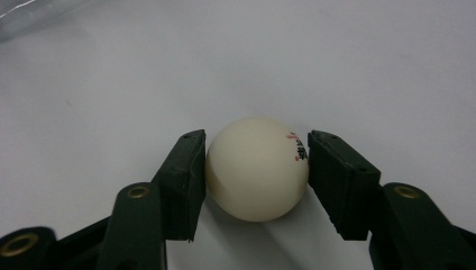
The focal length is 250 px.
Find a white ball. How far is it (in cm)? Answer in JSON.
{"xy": [257, 168], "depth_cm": 7.6}
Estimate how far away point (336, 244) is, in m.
0.103
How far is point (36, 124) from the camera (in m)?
0.119
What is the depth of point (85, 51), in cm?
13.8
